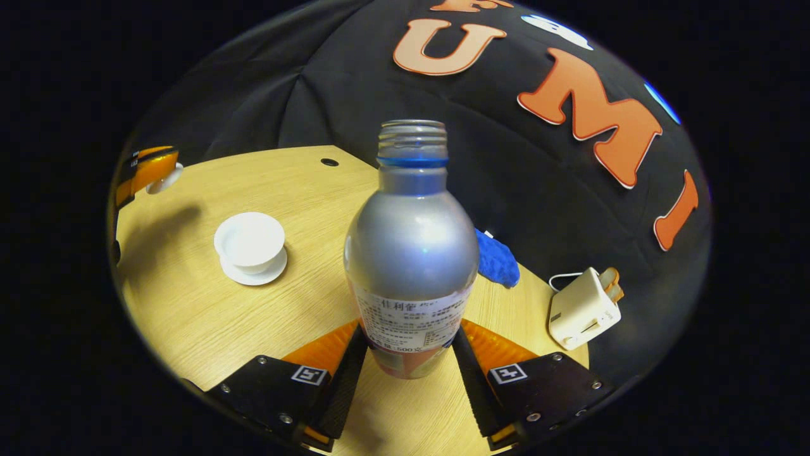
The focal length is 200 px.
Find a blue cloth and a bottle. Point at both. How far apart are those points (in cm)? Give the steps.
Blue cloth: pixel (498, 270), depth ~ 41.7 cm
Bottle: pixel (412, 242), depth ~ 7.2 cm
Gap across the image ~ 22.2 cm
Depth gap = 41.7 - 7.2 = 34.5 cm
Straight-line distance = sqrt(gap across the image**2 + depth gap**2) = sqrt(22.2**2 + 34.5**2) = 41.0 cm
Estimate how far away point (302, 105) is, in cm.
51.2
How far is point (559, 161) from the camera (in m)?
0.339
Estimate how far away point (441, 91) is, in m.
0.386
